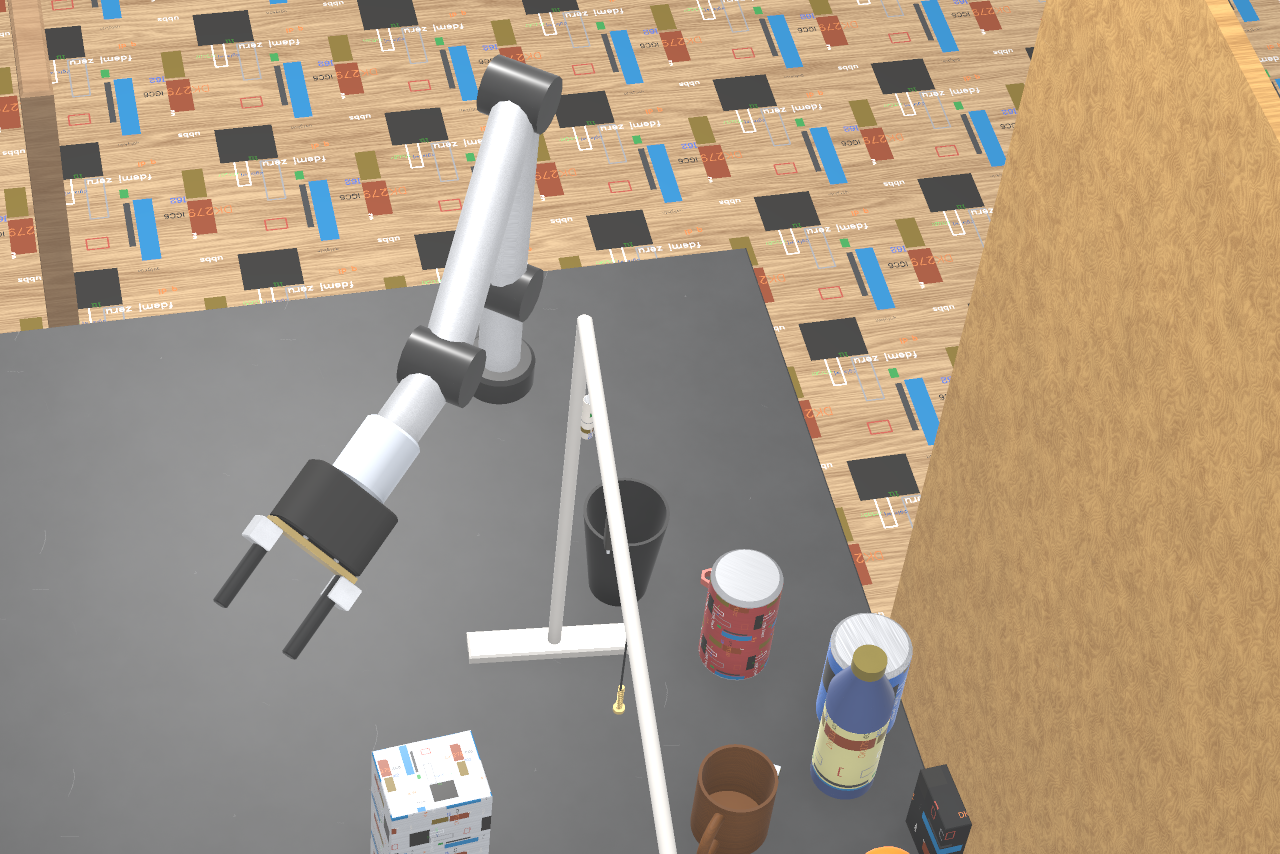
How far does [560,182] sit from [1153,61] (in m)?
1.876

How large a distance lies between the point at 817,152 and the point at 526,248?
1822mm

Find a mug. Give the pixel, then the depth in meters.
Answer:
[733,800], 2.487 meters

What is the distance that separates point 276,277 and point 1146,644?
5.923 ft

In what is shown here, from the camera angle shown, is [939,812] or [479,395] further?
[479,395]

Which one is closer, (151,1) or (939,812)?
(939,812)

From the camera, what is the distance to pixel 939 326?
13.693ft

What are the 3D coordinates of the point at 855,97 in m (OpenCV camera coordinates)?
(0.347, -0.531, 4.480)

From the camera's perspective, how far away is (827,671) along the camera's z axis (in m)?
2.497

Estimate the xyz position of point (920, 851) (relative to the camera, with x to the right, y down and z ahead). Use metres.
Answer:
(0.249, 0.376, 2.465)

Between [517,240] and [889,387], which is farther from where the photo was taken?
[889,387]

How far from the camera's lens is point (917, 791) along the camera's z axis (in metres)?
2.444

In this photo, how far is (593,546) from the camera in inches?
100.57

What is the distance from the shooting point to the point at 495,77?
2478 mm

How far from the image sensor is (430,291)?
2856 mm

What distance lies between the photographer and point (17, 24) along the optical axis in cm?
318.9

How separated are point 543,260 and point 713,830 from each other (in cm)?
191.1

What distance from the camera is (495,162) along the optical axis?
2.457m

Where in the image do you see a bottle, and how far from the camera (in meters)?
[853,726], 2.413 meters
